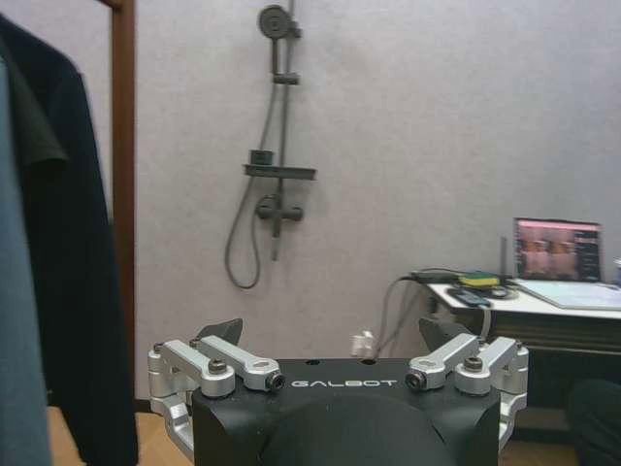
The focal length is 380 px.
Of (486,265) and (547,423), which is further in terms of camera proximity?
(486,265)

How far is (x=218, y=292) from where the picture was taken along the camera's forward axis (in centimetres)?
163.7

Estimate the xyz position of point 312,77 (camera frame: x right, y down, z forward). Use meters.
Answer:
(-0.003, -0.645, 1.532)

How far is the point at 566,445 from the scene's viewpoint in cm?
140.4

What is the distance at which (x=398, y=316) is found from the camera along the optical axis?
63.23 inches

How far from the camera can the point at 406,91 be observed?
1.531m

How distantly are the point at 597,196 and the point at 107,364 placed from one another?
1815 mm

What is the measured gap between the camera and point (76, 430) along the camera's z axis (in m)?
0.494

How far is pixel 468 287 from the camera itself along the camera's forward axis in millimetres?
1281

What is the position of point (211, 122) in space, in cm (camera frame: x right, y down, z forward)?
(-41.8, -47.1, 156.0)

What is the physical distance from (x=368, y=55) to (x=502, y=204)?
0.810 meters

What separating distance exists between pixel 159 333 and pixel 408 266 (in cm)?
110.9

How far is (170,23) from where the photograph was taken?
59.95 inches

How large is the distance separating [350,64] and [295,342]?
1.169 metres

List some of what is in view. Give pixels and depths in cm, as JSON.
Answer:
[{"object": "garment", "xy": [68, 273], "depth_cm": 47.0}]

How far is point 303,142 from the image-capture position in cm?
156.1
